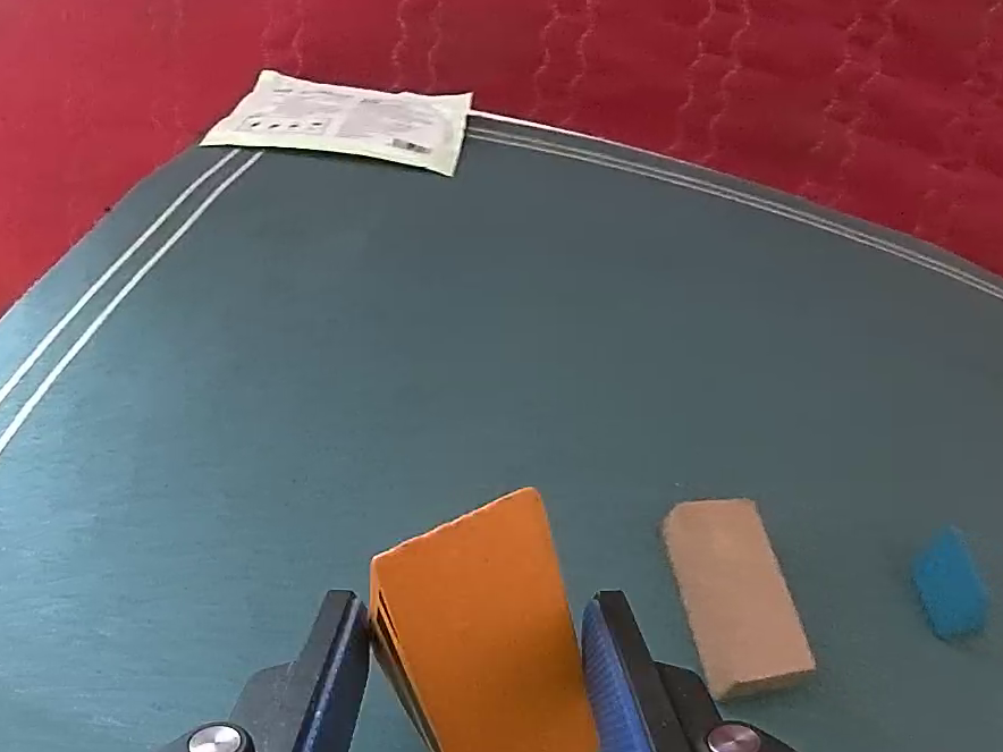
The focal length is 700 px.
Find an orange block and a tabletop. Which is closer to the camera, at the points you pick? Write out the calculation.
Orange block: at (483, 651), depth: about 10.9 cm
Tabletop: at (207, 424), depth: about 21.3 cm
Depths: 10.9 < 21.3
Closer to the camera: orange block
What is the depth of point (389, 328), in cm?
26.1
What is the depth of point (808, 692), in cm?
17.5
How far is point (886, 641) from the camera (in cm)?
19.0
